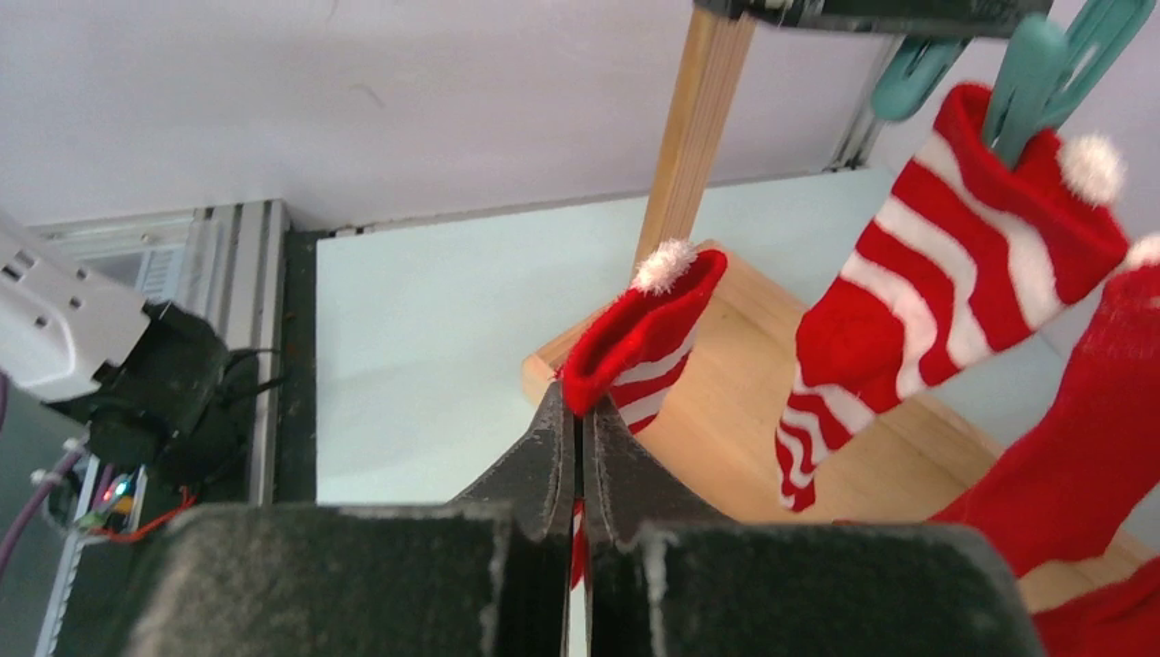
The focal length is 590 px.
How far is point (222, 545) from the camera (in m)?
0.032
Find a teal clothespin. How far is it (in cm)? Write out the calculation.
Pixel: (924, 58)
Edge pixels: (894, 56), (935, 87)
Apparent span = √((935 - 894)² + (87 - 56)²) = 51 px
True span ≈ 1.6 cm
Distance = focal length · true span / apparent span = 590 · 1.6 / 51 = 18.5 cm
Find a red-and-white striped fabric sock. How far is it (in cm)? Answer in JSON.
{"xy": [992, 242], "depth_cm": 18.4}
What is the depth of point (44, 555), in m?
0.409
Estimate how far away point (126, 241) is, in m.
0.599
